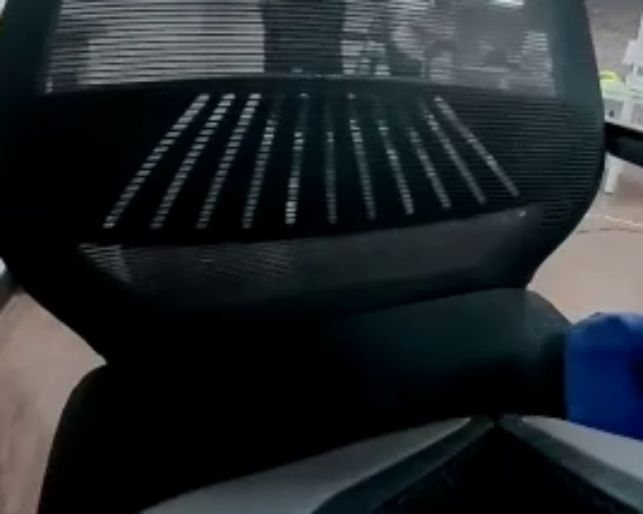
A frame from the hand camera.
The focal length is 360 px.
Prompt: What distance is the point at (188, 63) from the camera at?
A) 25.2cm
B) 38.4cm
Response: A

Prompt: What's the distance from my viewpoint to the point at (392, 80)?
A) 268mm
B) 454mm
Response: A

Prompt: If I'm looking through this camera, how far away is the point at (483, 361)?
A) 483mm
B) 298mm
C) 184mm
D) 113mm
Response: B

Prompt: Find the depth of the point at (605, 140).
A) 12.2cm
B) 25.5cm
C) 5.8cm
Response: B

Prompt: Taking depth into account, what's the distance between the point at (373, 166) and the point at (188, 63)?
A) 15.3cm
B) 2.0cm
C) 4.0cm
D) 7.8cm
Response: A

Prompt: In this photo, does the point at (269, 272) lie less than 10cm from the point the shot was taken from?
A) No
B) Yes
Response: A

